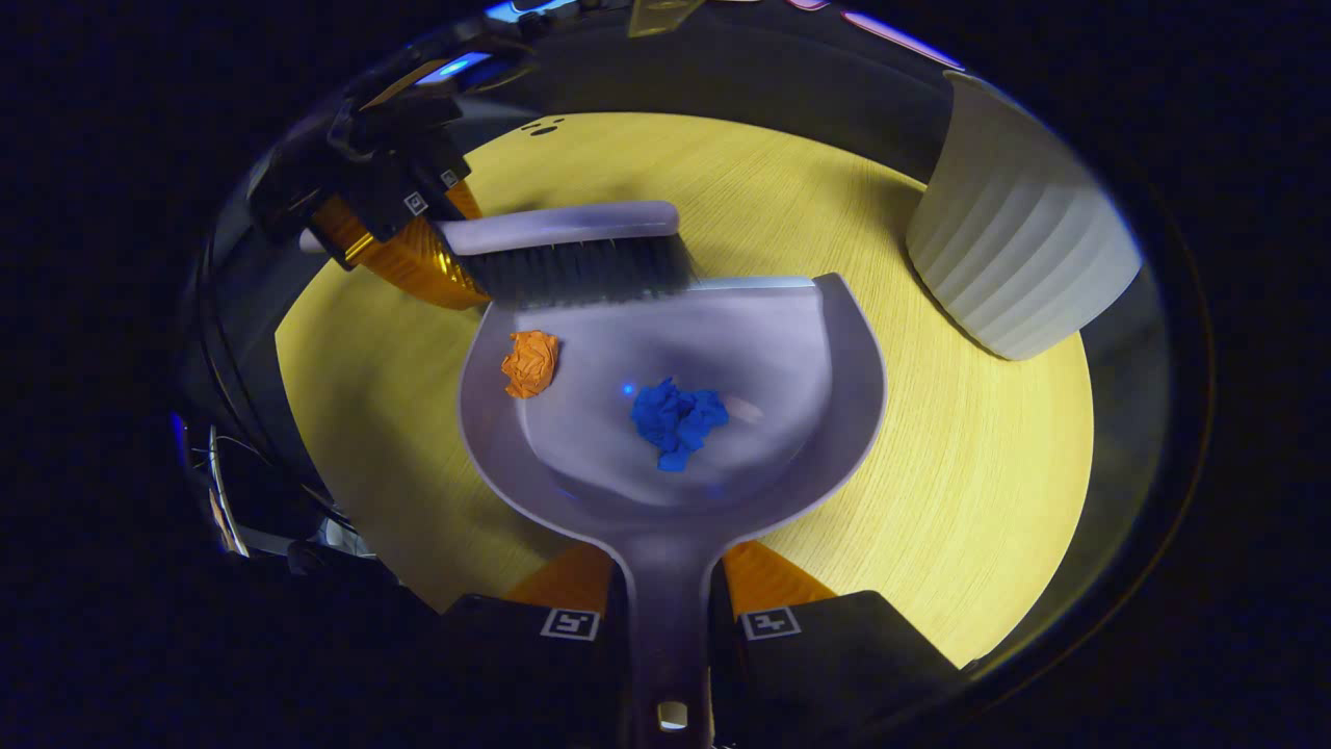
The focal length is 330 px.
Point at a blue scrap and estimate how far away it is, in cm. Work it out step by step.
Position in the image: (677, 414)
Opposite edges: (647, 438), (718, 397)
Apparent span = √((718 - 647)² + (438 - 397)²) = 82 px
True span ≈ 4.2 cm
Depth = focal length × true span / apparent span = 330 × 4.2 / 82 = 16.9 cm
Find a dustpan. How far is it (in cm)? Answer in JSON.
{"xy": [760, 339], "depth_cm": 17.3}
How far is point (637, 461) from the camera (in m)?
0.16
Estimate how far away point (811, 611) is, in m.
0.06
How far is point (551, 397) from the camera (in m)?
0.17
